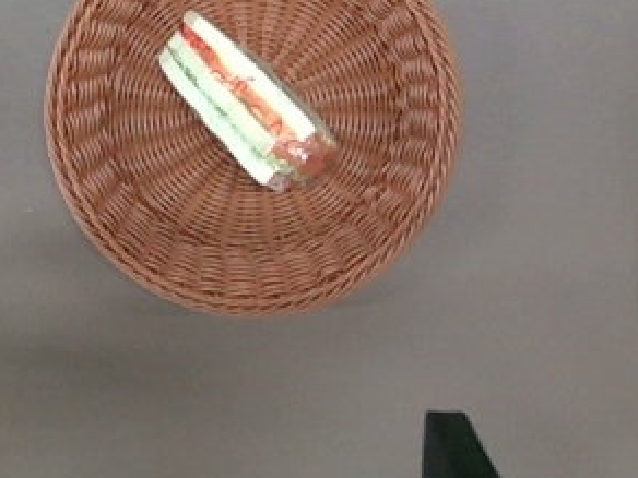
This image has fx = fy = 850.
### Seen from the camera, which is farther off, the surface at (44,389) or the surface at (254,114)?
the surface at (44,389)

### Is the round basket located at (256,108) more distant from the camera than 30 in? Answer yes or no.
no

### Camera-to-surface at (525,64) range in inches? A rough figure will do.
25 in

### Along the viewing direction, how far away is the surface at (534,319) in inches? A rough figure will do.
27 in

### For this image, determine the depth of the surface at (315,260). Give it in inches. A rough figure will do.
24 in

### What is the distance between the surface at (370,263) and the round basket located at (256,108), measured point to point in inches? A rough figure will do.
5 in

### Depth reading at the surface at (250,86) in inches? A rough figure will do.
21 in

